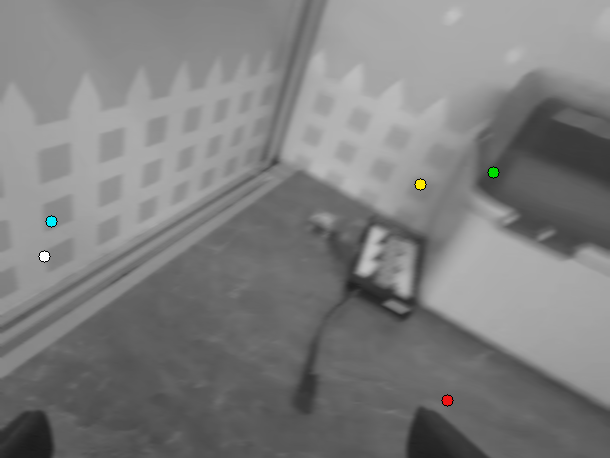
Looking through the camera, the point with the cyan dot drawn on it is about thirty-two centimetres away.
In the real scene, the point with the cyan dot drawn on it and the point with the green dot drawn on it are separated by forty-one centimetres, point to point.
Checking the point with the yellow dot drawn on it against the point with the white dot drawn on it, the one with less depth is the point with the white dot drawn on it.
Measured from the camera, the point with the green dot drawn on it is thirty-six centimetres away.
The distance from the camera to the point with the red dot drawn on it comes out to thirty-seven centimetres.
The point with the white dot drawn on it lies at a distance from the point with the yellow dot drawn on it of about fifty centimetres.
